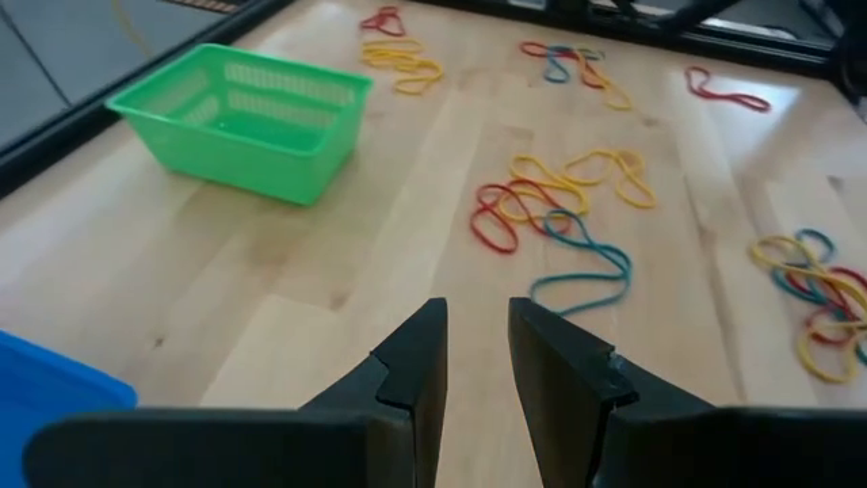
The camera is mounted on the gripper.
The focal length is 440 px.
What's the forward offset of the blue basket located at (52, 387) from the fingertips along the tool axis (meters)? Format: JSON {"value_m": 0.052}
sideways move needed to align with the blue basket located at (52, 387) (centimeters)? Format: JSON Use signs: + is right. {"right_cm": -16.9}
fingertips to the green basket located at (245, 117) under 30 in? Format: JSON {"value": true}
